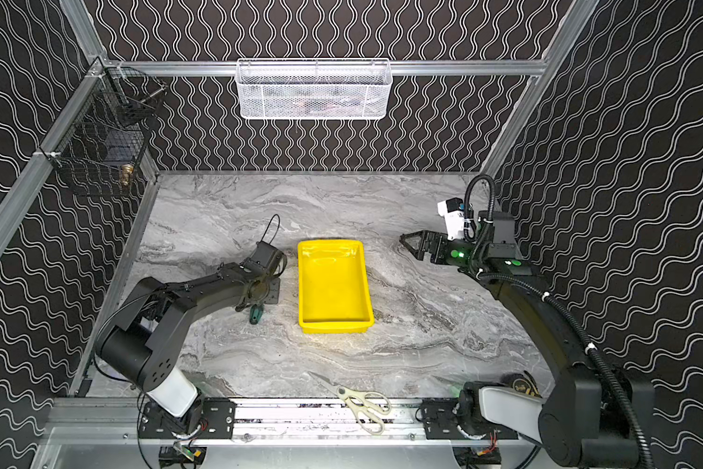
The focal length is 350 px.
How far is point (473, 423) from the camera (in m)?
0.69
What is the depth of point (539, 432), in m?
0.49
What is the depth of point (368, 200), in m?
1.16
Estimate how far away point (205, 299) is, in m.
0.54
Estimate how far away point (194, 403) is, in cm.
65.3
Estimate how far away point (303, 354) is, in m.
0.85
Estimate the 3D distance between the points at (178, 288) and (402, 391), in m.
0.58
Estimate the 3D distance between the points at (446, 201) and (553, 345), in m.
0.36
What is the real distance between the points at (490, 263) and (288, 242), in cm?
57.3
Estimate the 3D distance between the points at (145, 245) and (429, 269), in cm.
83.2
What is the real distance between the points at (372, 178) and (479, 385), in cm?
71.6
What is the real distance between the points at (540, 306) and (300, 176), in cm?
83.3
